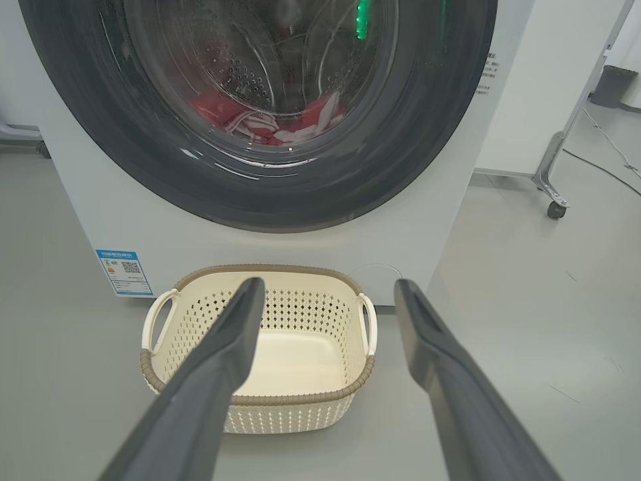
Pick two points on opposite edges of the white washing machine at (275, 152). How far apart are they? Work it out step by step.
Physical size ≈ 55.8 cm
Endpoints: (50, 152), (478, 152)
Size in pixels = 478 - 50 = 428 px
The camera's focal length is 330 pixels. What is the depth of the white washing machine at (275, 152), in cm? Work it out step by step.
Distance = focal length · physical size / size in pixels = 330 · 55.8 / 428 = 43.0 cm
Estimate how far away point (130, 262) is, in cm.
53.6
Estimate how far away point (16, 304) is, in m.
0.583
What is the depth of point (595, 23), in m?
0.812
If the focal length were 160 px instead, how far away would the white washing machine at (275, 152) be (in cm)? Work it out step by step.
Distance = focal length · physical size / size in pixels = 160 · 55.8 / 428 = 20.9 cm
